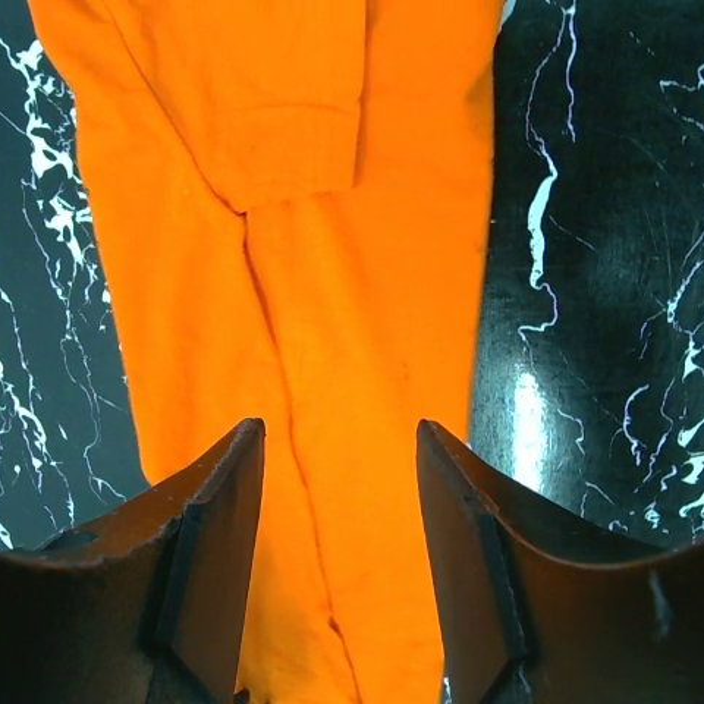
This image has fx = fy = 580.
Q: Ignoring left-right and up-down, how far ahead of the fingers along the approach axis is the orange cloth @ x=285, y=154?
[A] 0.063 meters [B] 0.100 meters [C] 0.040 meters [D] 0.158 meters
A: [D] 0.158 meters
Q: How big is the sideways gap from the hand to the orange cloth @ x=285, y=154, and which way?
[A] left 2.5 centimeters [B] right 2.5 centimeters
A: [A] left 2.5 centimeters
